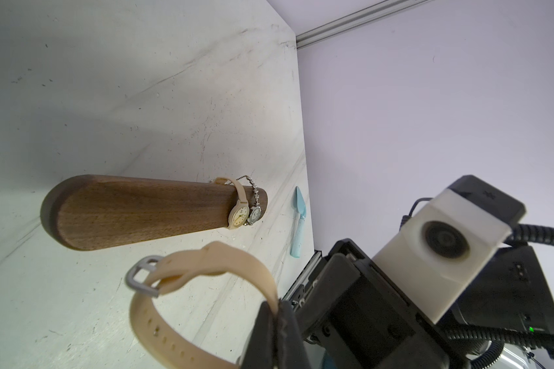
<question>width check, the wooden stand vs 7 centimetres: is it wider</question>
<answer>No</answer>
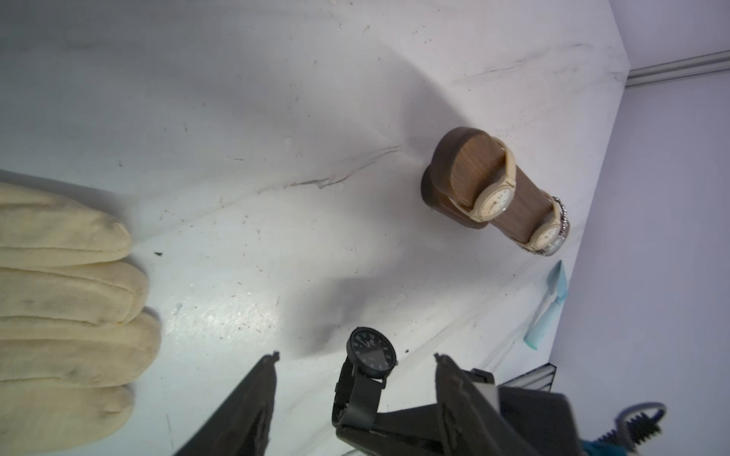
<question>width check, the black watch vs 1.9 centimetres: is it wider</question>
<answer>Yes</answer>
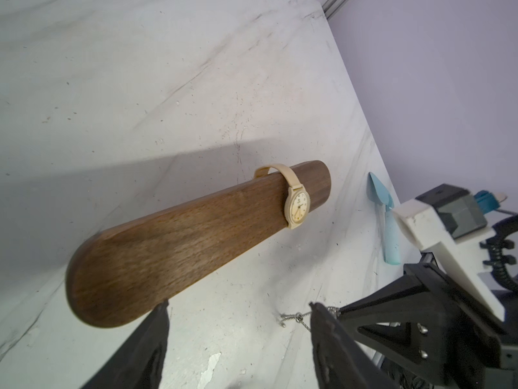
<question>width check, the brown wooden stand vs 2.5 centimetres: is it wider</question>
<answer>Yes</answer>
